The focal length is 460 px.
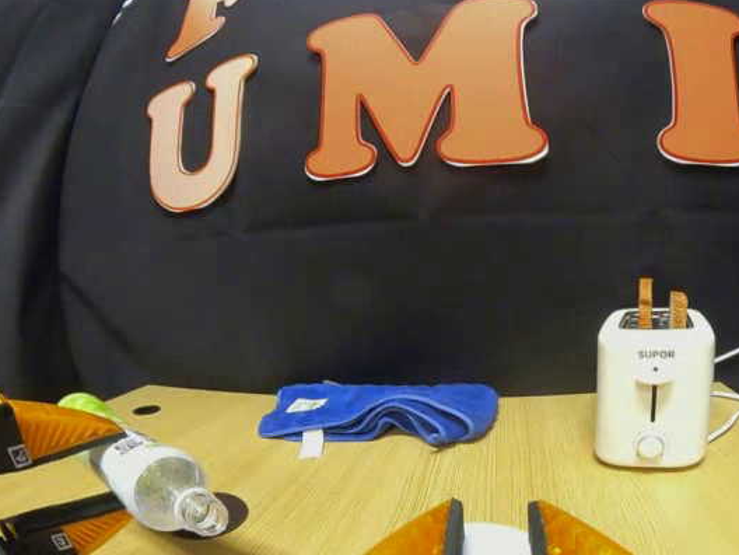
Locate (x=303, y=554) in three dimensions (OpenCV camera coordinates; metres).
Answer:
(-0.074, 0.264, 0.331)

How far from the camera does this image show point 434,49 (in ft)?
1.987

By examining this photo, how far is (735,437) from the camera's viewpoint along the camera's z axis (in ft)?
1.353

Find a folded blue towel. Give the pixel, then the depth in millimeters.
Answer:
[374, 409], 633 millimeters

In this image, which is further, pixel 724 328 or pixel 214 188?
pixel 214 188

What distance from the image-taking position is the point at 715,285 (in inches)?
20.81

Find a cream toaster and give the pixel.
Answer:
(654,388)

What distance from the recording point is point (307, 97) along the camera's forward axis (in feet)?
2.288

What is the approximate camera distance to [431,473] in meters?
0.480

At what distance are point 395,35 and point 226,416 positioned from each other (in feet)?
2.448

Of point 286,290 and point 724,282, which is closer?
point 724,282

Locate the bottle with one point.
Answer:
(157, 484)

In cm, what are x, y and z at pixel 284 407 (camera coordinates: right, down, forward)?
(-15.3, 24.2, 75.4)

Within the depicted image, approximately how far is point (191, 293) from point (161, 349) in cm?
17.9

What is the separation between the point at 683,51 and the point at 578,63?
16.3 cm

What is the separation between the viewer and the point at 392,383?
751mm

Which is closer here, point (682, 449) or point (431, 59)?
point (682, 449)

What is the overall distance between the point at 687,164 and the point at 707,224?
103mm

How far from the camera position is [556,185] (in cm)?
59.1

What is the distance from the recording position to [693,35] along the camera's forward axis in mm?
465
